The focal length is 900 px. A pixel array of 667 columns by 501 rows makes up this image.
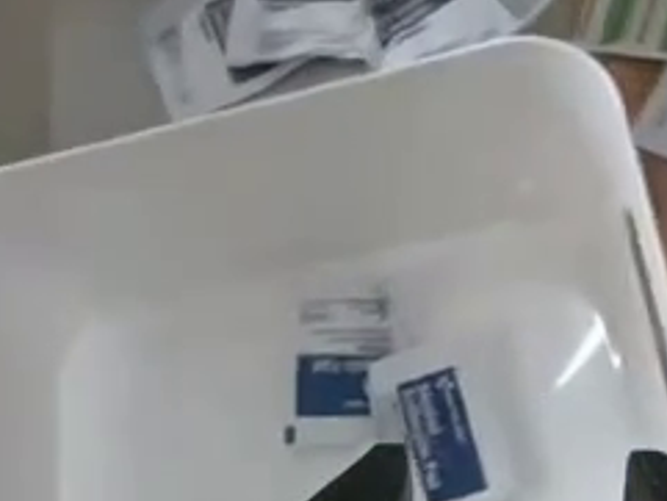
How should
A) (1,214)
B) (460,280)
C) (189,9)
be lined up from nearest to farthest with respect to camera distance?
(1,214) → (460,280) → (189,9)

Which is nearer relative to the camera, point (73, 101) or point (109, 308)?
point (109, 308)

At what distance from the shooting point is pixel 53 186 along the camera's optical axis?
24.5 centimetres

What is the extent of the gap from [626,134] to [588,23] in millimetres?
125

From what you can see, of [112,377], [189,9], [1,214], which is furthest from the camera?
[189,9]

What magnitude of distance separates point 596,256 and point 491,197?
36 mm

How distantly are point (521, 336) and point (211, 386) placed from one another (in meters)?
0.098

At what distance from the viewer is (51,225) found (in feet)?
0.852

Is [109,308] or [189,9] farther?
[189,9]

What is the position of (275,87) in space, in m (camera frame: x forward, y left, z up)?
(0.326, 0.019, 0.056)

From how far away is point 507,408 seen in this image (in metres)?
0.254

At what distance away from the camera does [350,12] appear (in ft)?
1.060

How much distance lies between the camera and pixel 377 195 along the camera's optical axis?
259 millimetres

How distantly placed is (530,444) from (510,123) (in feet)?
0.294

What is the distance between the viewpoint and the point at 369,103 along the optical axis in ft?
0.739

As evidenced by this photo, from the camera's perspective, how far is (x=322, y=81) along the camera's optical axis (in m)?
0.322

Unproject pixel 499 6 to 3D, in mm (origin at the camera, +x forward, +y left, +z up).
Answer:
(310, -57, 82)

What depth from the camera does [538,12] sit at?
0.216 m

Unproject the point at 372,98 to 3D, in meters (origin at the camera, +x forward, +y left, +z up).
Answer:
(0.224, -0.010, 0.037)

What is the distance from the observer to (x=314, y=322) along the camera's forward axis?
0.274 meters

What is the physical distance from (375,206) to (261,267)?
4.5 centimetres

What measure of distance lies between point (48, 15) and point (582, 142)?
0.224 m

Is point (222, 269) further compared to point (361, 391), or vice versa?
point (222, 269)
